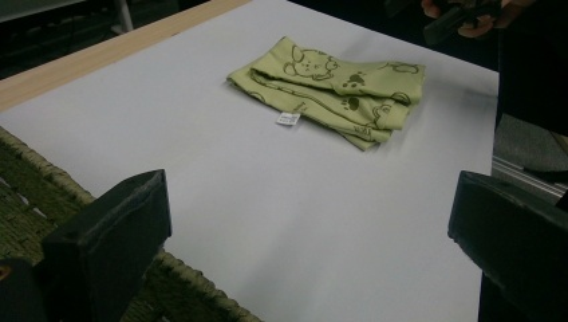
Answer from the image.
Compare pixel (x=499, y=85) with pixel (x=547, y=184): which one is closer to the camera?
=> pixel (x=499, y=85)
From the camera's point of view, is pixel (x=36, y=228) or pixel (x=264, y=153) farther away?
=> pixel (x=264, y=153)
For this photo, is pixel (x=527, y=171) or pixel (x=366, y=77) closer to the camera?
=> pixel (x=366, y=77)
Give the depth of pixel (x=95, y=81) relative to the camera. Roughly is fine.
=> approximately 38 centimetres
